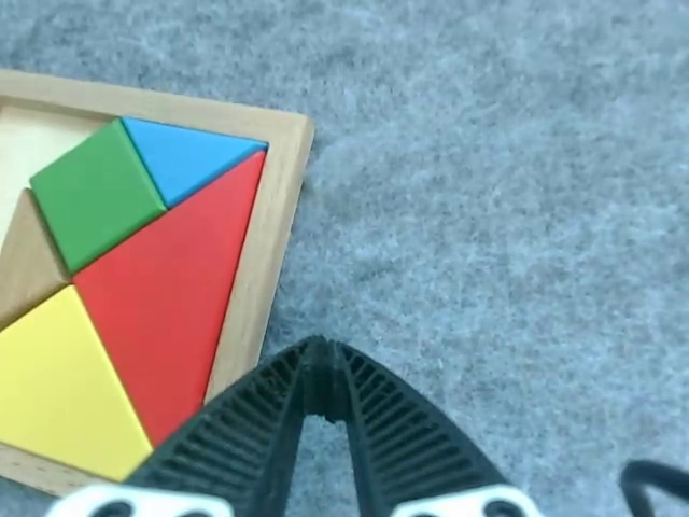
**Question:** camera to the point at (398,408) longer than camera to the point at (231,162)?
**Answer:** no

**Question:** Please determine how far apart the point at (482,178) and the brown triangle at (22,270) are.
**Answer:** 13.7 centimeters

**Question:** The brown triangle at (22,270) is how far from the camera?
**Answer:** 14.4 centimeters

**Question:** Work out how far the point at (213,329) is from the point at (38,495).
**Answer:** 7.6 centimeters

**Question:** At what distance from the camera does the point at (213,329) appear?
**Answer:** 13.3 centimeters

